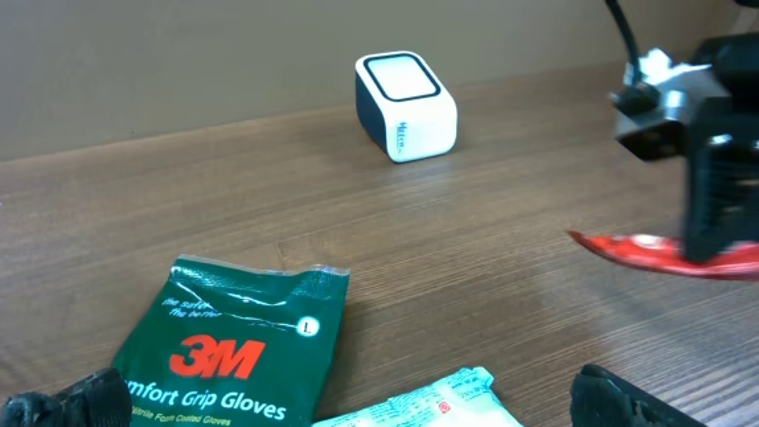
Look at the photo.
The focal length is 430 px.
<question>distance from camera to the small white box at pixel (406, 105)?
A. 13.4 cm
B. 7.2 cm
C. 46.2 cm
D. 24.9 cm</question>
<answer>C. 46.2 cm</answer>
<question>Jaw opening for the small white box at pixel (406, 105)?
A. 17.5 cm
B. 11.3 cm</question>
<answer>B. 11.3 cm</answer>
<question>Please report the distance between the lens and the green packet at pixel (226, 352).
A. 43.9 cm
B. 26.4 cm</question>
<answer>B. 26.4 cm</answer>
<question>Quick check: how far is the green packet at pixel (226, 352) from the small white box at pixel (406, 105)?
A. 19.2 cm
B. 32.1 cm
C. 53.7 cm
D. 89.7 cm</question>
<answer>B. 32.1 cm</answer>
